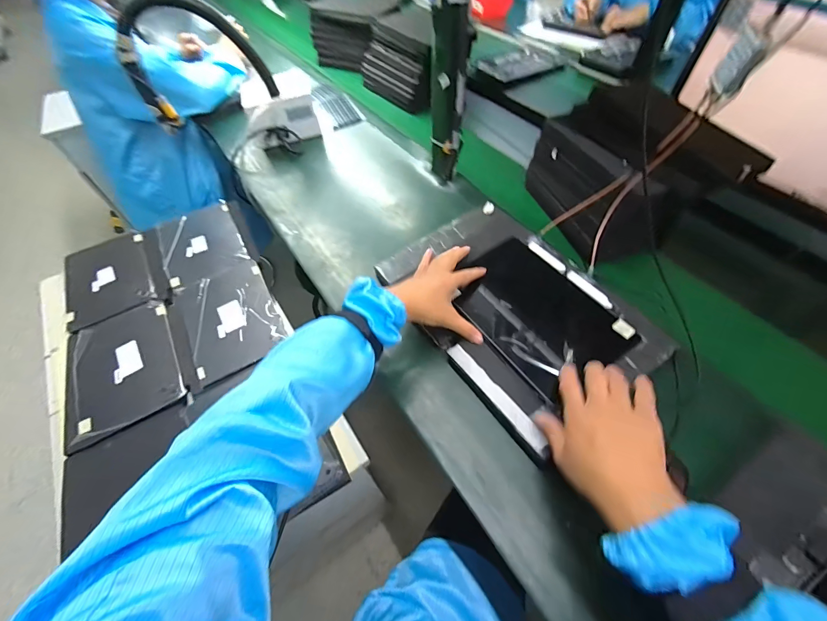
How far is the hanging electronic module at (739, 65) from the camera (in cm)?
32.3
